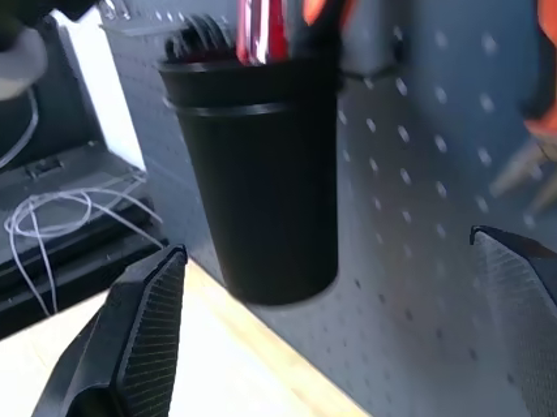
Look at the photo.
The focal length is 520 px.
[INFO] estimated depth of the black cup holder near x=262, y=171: 23 cm
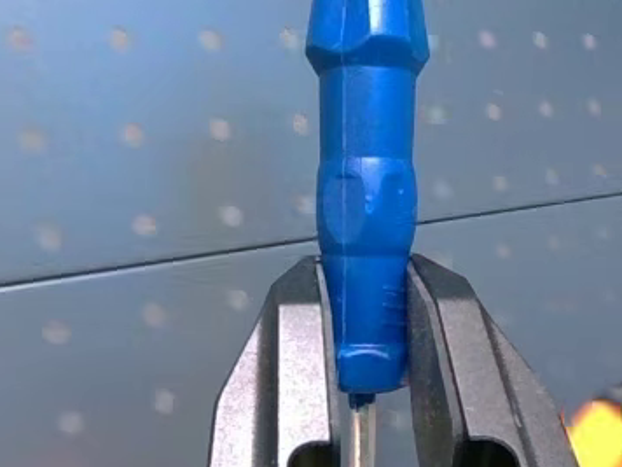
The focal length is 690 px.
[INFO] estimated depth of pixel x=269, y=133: 18 cm
